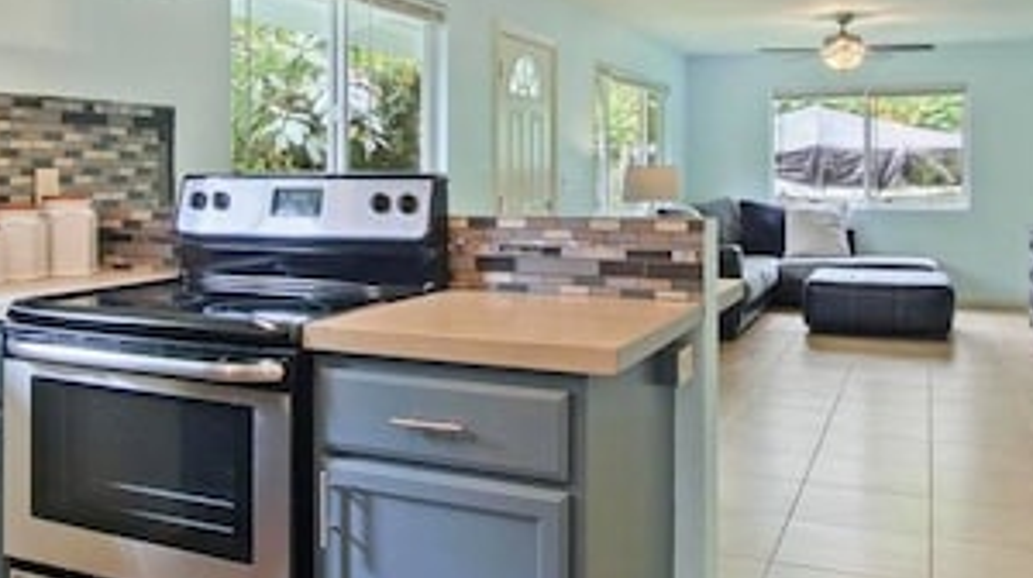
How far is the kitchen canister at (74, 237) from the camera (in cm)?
277.0
